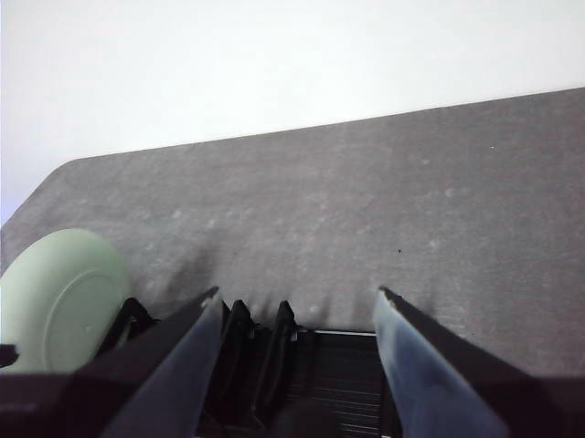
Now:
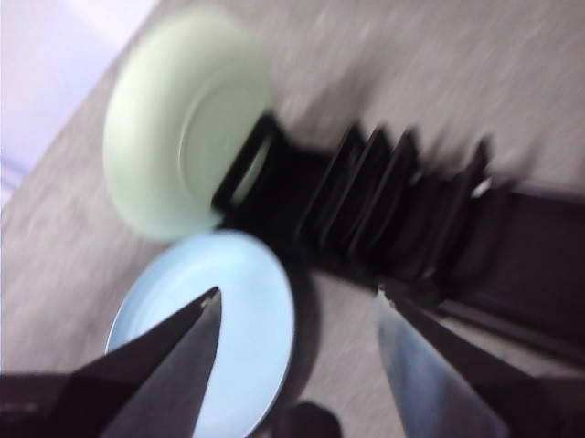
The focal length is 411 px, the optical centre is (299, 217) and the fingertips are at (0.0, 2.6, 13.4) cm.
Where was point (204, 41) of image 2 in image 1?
[69, 251]
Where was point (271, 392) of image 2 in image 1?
out of view
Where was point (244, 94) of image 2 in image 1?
[104, 285]
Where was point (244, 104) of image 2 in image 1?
[104, 293]
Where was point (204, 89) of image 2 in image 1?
[70, 288]
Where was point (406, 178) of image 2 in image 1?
[244, 334]
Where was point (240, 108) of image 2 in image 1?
[101, 296]
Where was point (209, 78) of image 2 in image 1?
[75, 278]
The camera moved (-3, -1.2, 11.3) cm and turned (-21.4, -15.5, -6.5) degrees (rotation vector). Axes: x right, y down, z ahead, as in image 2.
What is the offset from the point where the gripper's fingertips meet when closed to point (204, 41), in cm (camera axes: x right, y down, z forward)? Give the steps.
Same point in image 1: (69, 251)
Lens distortion: small
With the camera's turn undone = (69, 251) rotated by (21.4, 15.5, 6.5) degrees = (198, 79)
Disparity in y = 79 - 41 = 38 px
Pixels from centre = 79 - 217 = -138 px
Depth = (focal length * move down - pixels from centre * move ahead) / disparity = (411 * (-1.2) - (-138) * 11.3) / 38 = (-493.2 - (-1559.4)) / 38 = 1066.2 / 38 = 28.1 cm
Right of the camera = (x - centre x) * depth / focal length = (204 - 299) * 28.1 / 411 = -6.5 cm
Down from the camera = (y - centre y) * depth / focal length = (41 - 217) * 28.1 / 411 = -12.0 cm
Offset = (right, down, depth) - fingertips = (-6.5, -12.0, 28.1) - (0.0, 2.6, 13.4) = (-6.5, -14.6, 14.7) cm
Between the fingers? no
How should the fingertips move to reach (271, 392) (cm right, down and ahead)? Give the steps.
Same point in image 1: out of view, so can't triangulate
Depth ~ 31.9 cm
Right of the camera = (x - centre x) * depth / focal length = (271 - 299) * 31.9 / 411 = -2.2 cm
Down from the camera = (y - centre y) * depth / focal length = (392 - 217) * 31.9 / 411 = 13.6 cm
Offset = (right, down, depth) - fingertips = (-2.2, 13.6, 31.9) - (0.0, 2.6, 13.4) = (-2.2, 11.0, 18.5) cm
Between the fingers? no
